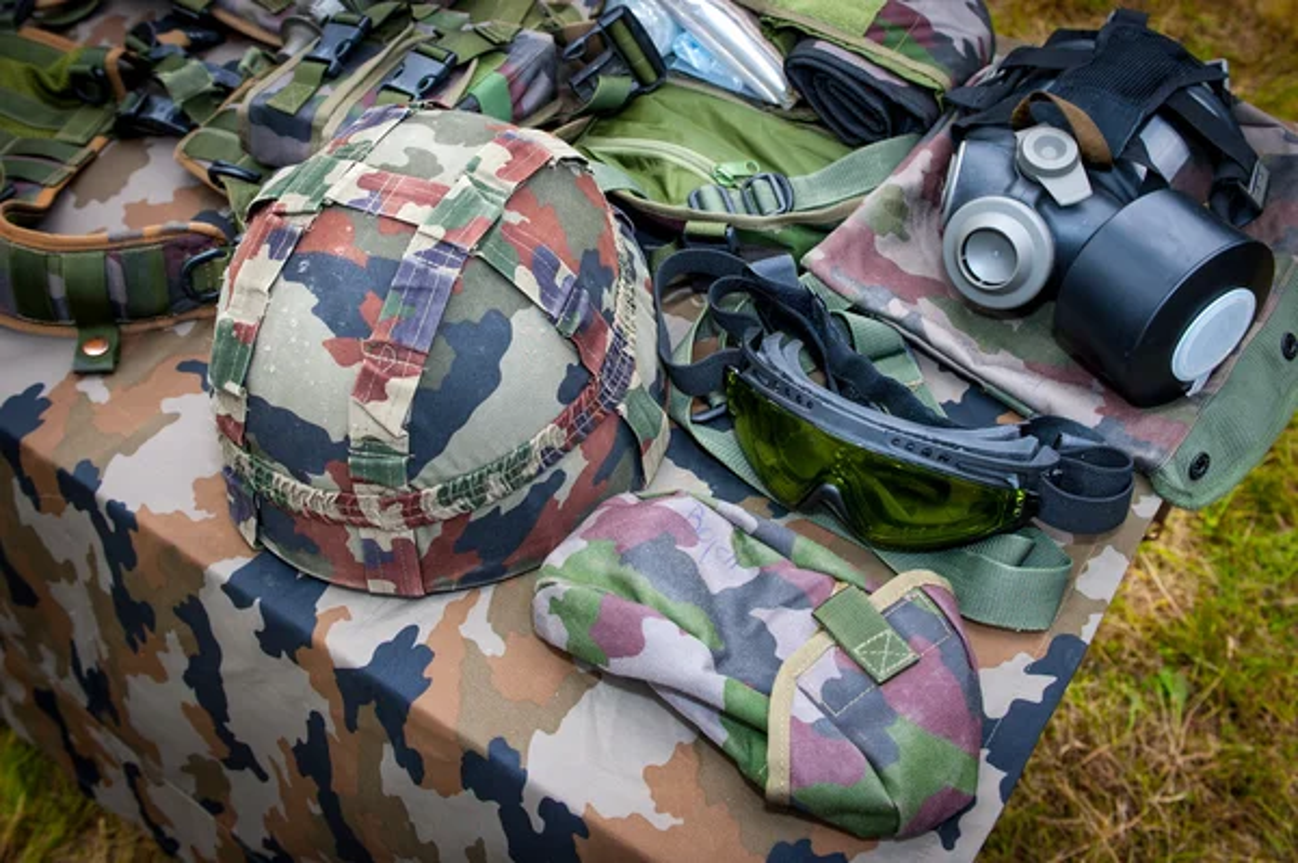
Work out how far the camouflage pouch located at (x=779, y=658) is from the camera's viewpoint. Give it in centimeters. 95.8 centimeters.
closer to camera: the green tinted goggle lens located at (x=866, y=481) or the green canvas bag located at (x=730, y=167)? The green tinted goggle lens.
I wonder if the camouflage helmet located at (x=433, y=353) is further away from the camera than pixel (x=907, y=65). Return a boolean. False
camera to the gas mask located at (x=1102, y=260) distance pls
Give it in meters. 1.053 meters.
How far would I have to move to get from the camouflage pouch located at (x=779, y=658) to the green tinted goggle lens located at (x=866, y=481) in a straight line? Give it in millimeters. 133 millimeters.
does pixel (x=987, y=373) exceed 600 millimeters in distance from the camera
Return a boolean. True
